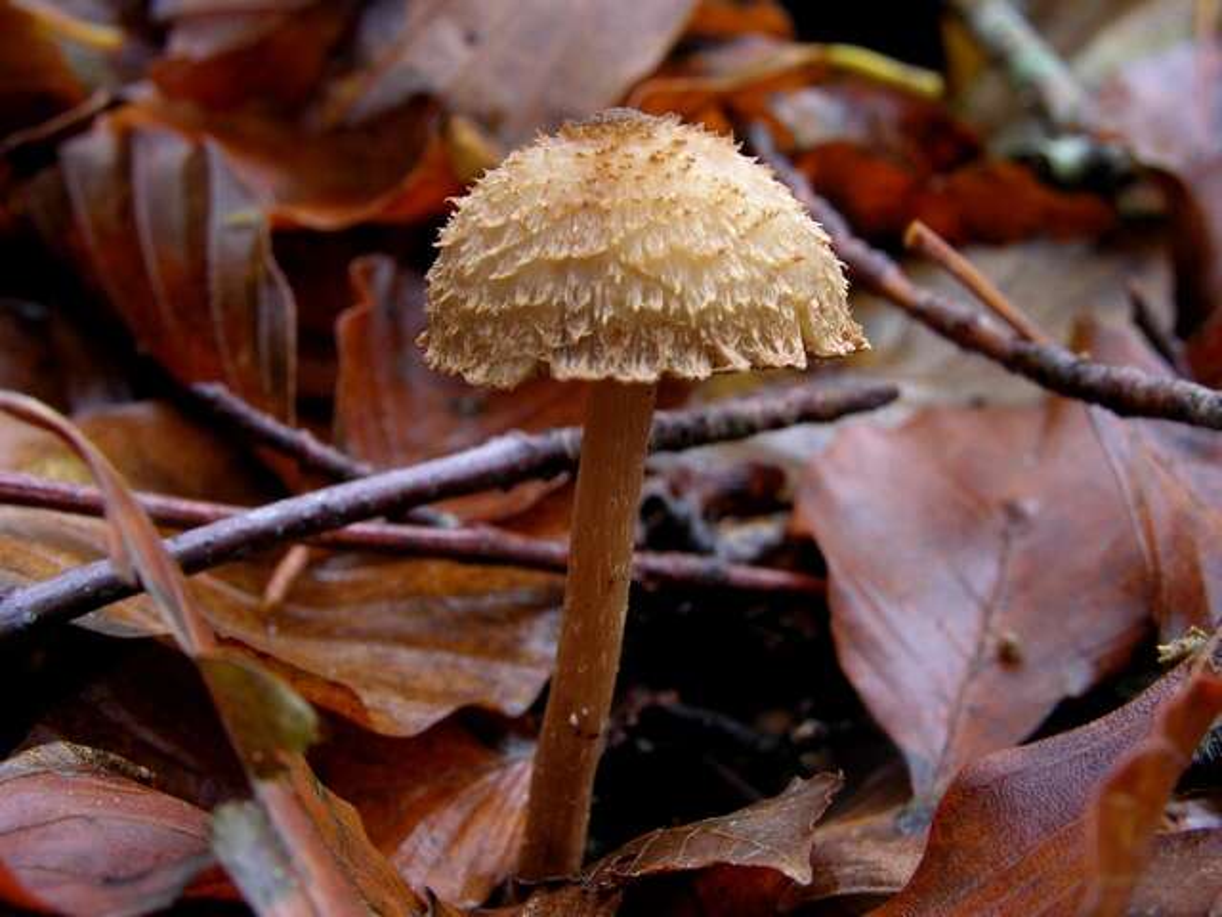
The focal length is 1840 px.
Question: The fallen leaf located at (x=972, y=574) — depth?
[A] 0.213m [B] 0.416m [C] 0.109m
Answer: [A]

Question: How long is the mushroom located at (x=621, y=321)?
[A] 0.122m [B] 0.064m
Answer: [B]

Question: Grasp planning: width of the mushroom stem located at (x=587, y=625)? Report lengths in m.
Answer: 0.006m

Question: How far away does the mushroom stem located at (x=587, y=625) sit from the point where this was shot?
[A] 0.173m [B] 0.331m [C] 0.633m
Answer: [A]

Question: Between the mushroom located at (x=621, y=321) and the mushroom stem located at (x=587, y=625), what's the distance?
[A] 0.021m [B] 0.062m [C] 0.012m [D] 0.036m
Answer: [D]

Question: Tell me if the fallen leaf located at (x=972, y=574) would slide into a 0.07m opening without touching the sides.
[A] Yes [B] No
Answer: [A]

